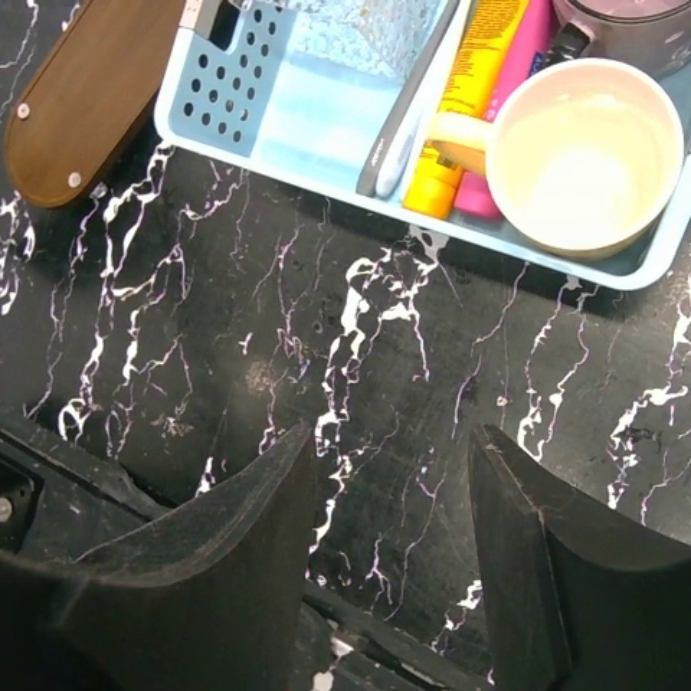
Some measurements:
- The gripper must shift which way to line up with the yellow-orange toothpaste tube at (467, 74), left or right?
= right
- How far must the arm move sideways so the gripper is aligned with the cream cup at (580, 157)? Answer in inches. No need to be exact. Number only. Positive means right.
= 3
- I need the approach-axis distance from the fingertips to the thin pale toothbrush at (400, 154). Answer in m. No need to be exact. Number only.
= 0.26
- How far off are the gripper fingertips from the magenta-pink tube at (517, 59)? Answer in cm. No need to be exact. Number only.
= 27
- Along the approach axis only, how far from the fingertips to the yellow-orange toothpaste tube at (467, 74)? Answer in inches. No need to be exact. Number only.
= 11
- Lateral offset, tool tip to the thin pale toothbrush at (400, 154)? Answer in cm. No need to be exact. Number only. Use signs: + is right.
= 1
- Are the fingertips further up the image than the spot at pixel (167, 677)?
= yes
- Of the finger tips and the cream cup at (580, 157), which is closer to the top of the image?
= the cream cup at (580, 157)
